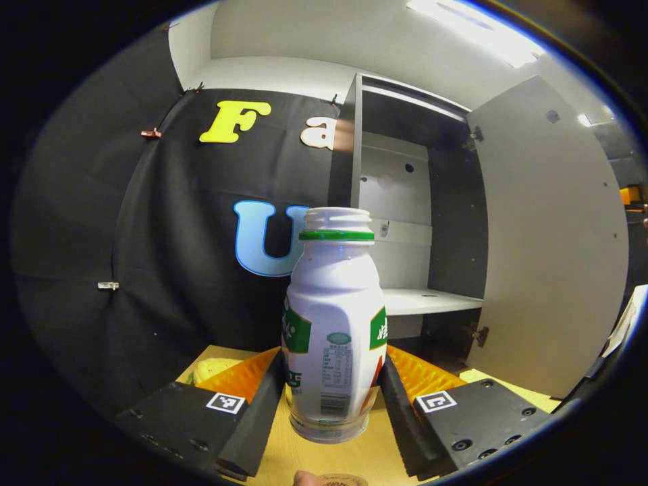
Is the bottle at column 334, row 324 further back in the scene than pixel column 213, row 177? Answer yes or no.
No.

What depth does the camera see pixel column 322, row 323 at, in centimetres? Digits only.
8.7

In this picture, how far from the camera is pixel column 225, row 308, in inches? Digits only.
27.6

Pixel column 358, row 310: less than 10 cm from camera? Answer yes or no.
Yes.

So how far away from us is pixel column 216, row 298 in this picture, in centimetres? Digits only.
69.3

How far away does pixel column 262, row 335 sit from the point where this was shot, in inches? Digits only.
28.8

